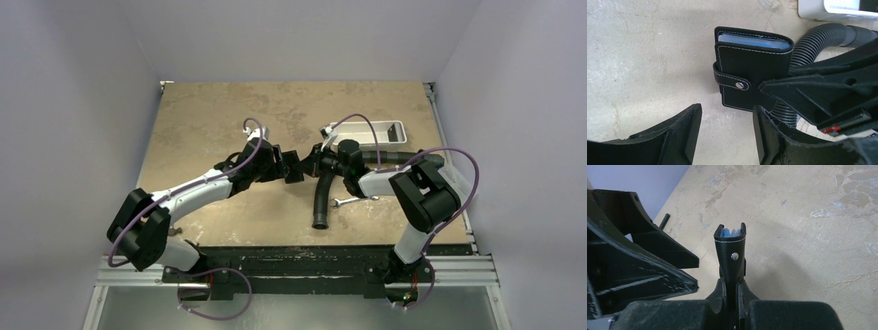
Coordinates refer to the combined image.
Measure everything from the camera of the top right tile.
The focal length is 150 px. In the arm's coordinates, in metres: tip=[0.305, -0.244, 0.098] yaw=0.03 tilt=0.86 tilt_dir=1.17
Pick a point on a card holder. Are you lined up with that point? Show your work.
Card holder: pixel (752, 68)
Where the gripper would land if it went straight down: (704, 95)
Offset right in the picture ≈ 0.026 m
Offset up in the picture ≈ 0.038 m
Picture right, in the arm's axes = (cos(yaw), sin(yaw)) = (cos(0.03), sin(0.03)) = (1.000, 0.030)
Picture up, in the arm's axes = (-sin(yaw), cos(yaw)) = (-0.030, 1.000)
Move = offset right × picture right + offset up × picture up = 0.026 × (1.000, 0.030) + 0.038 × (-0.030, 1.000) = (0.025, 0.039) m
Goal = tip + move = (0.305, -0.244) + (0.025, 0.039) = (0.330, -0.205) m
Length of the move = √(0.025² + 0.039²) = 0.046 m
Lined up (within 0.02 m)? 0.046 ≥ 0.02, so no
